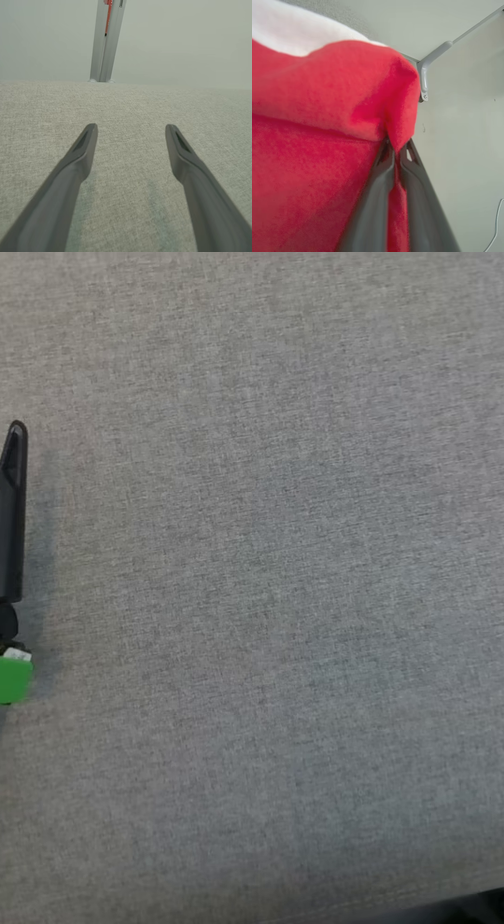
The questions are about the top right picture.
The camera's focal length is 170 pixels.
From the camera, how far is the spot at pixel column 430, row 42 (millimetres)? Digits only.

665

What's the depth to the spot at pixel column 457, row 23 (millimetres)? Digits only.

601

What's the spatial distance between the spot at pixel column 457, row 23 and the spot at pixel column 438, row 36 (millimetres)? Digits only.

77

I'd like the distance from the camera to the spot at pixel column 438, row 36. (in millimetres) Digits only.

641

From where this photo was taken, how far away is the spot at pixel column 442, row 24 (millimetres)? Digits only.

596

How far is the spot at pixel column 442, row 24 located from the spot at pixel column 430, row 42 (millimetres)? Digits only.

81

